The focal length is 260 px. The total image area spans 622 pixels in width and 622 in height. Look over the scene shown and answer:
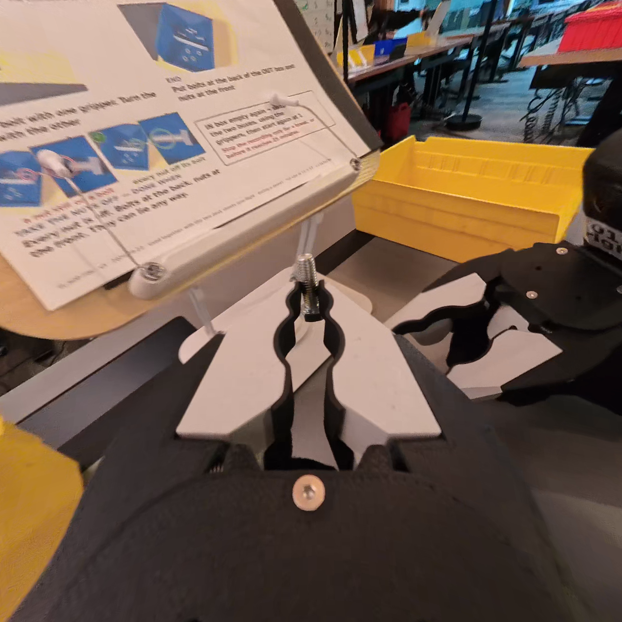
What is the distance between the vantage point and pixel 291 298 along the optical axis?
0.12 metres

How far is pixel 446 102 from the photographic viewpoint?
3.42 meters

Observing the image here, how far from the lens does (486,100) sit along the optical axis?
373.8 cm

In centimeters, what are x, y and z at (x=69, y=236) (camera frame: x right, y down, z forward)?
(-14.2, -4.4, 15.3)

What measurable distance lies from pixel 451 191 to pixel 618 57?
125.6 centimetres

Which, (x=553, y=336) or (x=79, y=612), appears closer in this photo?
(x=79, y=612)

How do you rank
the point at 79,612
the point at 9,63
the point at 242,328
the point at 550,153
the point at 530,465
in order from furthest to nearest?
the point at 550,153 → the point at 530,465 → the point at 9,63 → the point at 242,328 → the point at 79,612

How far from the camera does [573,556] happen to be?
0.577ft

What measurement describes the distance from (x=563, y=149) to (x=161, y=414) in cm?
58.4

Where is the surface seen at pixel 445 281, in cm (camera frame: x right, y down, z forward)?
(10.4, -2.3, 20.4)

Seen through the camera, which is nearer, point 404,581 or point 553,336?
point 404,581

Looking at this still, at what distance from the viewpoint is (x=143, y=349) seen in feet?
1.16

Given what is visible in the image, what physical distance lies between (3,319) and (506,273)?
1.001 feet

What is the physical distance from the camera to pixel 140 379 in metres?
0.32

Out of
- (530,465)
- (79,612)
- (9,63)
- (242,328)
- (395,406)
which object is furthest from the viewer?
(530,465)

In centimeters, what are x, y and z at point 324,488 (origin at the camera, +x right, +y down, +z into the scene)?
(0.3, 3.4, 5.0)

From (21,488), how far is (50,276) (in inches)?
5.75

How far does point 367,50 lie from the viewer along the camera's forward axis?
2328 millimetres

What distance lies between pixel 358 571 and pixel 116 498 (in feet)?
0.15

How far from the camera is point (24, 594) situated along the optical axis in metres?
0.13

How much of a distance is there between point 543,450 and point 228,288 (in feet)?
1.36

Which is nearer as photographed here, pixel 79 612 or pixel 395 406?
pixel 79 612

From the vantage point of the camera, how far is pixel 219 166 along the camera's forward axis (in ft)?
0.65
